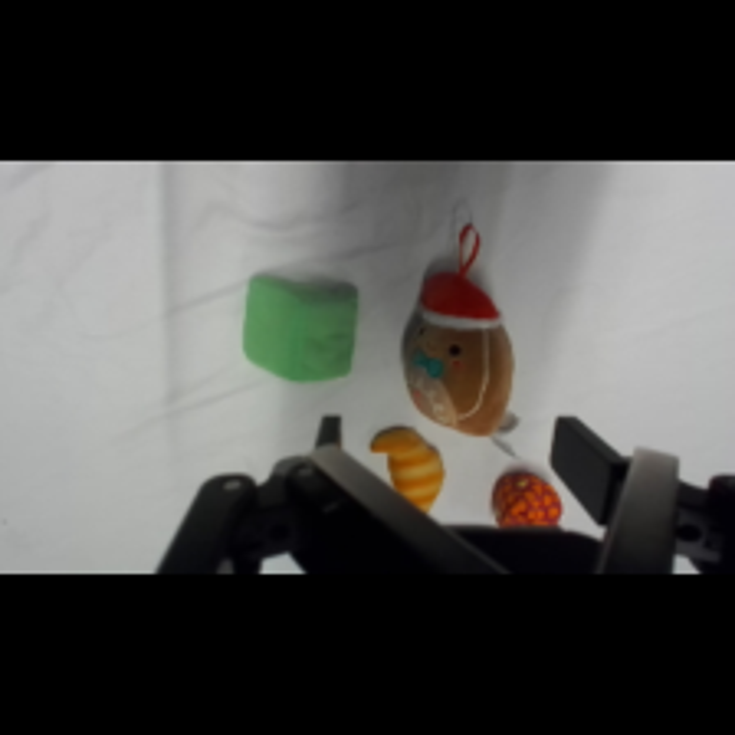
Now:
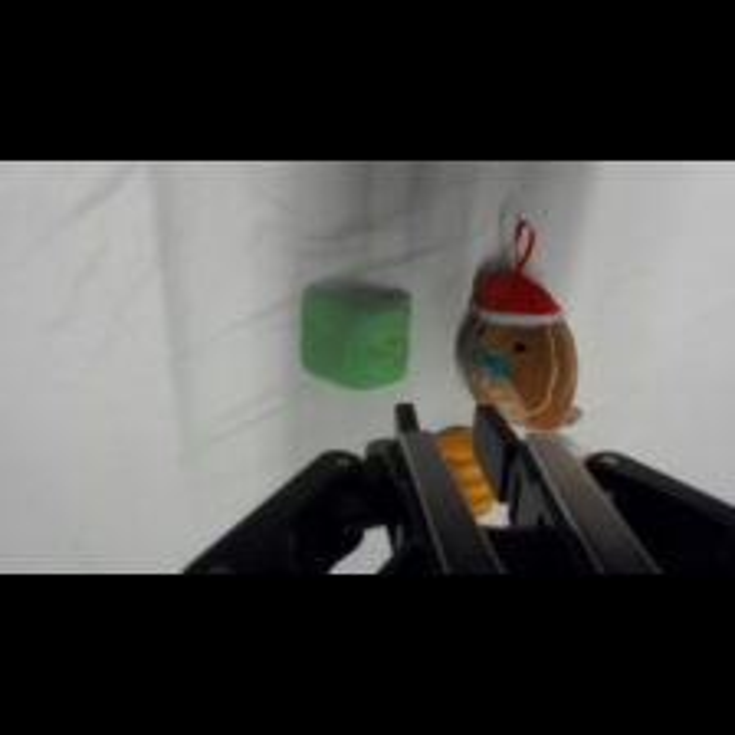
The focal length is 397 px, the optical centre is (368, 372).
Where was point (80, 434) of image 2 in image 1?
[10, 407]
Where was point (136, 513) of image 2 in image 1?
[66, 492]
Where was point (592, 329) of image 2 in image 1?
[536, 339]
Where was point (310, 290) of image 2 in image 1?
[256, 277]
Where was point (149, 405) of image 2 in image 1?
[85, 381]
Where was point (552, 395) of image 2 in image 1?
[483, 400]
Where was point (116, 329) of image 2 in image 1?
[53, 301]
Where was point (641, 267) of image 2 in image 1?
[586, 282]
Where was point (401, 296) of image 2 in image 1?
[348, 291]
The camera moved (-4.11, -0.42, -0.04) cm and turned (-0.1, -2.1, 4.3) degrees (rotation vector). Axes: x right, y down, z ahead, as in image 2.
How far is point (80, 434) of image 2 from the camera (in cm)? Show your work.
Match in image 1: (10, 407)
Lens distortion: small
Without the rotation = (10, 407) rotated by (0.1, 2.1, -4.3) degrees = (39, 431)
Disparity in x = 39 - 80 = -41 px
Pixels from centre = 39 - 368 = -329 px
Depth = (focal length * move right - pixels from centre * move ahead) / disparity = (397 * (-4.11) - (-329) * (-0.04)) / (-41) = (-1631.67 - 13.16) / (-41) = -1644.83 / (-41) = 40.1 cm
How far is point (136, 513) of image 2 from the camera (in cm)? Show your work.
Match in image 1: (66, 492)
Lens distortion: small
Without the rotation = (66, 492) rotated by (0.1, 2.1, -4.3) degrees = (98, 509)
Disparity in x = 98 - 136 = -38 px
Pixels from centre = 98 - 368 = -270 px
Depth = (focal length * move right - pixels from centre * move ahead) / disparity = (397 * (-4.11) - (-270) * (-0.04)) / (-38) = (-1631.67 - 10.8) / (-38) = -1642.47 / (-38) = 43.2 cm
